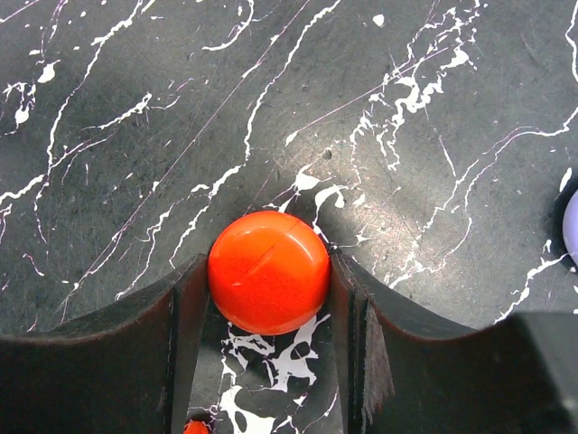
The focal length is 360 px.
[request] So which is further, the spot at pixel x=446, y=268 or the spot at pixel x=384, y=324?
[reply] the spot at pixel x=446, y=268
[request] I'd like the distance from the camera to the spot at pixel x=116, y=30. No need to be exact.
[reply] ~154 millimetres
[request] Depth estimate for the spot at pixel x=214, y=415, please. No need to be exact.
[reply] ~160 millimetres
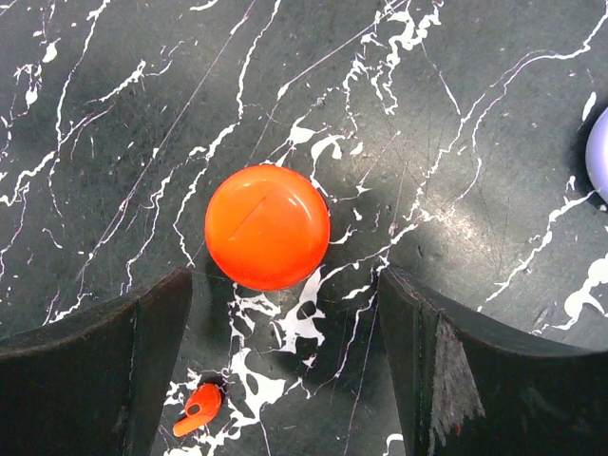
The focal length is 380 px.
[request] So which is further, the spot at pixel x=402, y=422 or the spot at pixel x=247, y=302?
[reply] the spot at pixel x=247, y=302
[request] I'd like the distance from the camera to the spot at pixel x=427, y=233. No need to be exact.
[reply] ~150 millimetres
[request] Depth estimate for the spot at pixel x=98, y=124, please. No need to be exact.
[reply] ~170 millimetres
